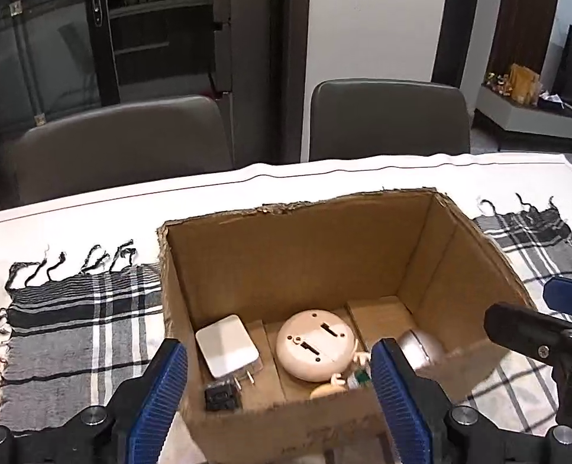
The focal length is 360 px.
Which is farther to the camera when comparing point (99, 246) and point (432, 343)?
point (99, 246)

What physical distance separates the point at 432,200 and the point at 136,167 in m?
0.460

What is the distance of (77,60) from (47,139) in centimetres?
92.6

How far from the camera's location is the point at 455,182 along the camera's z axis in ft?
1.953

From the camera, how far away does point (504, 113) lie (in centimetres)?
218.6

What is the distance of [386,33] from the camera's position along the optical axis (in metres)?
1.278

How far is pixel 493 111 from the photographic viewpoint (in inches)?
90.78

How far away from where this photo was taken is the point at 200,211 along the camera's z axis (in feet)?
1.654

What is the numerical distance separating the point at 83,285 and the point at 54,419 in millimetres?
173

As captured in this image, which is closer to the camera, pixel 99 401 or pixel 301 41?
pixel 99 401

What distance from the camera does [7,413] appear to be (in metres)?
0.255

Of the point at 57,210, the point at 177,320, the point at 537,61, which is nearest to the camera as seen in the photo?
the point at 177,320

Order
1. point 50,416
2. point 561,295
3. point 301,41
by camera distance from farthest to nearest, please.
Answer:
point 301,41 → point 50,416 → point 561,295

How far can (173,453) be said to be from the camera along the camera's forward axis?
0.848 ft

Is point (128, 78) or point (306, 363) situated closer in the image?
point (306, 363)

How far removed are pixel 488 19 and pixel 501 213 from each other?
2.537 metres

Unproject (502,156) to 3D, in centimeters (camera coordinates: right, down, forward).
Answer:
(48.0, -17.3, 69.4)

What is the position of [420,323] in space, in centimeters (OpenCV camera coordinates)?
(14.2, 9.4, 35.4)

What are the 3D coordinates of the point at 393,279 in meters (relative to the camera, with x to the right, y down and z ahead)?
(0.113, 0.049, 0.369)

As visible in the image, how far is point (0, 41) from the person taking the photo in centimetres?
94.8

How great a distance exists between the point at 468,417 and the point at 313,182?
1.683ft

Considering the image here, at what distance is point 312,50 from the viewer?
127.1 cm

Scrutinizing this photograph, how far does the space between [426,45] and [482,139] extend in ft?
4.581
